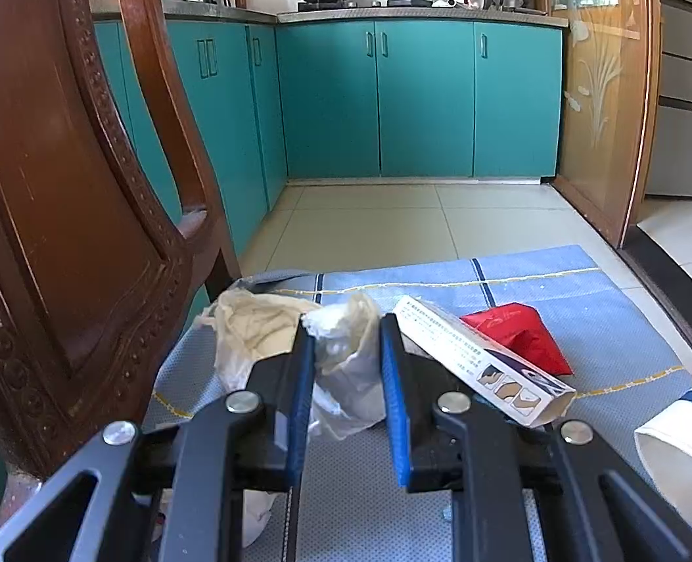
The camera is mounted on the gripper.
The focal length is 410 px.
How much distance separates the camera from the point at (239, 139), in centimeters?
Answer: about 114.8 cm
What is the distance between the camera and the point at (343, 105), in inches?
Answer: about 62.2 in
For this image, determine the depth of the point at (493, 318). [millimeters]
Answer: about 285 mm
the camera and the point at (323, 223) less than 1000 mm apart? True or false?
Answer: false
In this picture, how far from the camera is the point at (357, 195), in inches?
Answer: about 66.2 in
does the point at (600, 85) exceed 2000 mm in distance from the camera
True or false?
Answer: false
